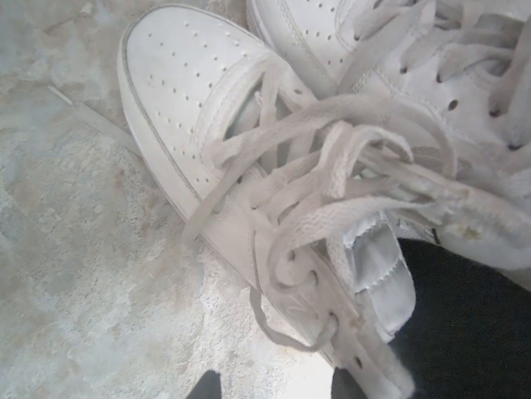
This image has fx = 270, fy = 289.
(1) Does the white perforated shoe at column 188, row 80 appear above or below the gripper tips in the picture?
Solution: In the picture, the white perforated shoe at column 188, row 80 is above the gripper tips.
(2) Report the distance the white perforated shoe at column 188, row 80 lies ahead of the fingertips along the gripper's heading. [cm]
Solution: 9.1 cm in the pointing direction.
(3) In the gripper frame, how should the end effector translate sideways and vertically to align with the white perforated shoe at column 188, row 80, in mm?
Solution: Move the gripper 46 mm to the left and 88 mm up.
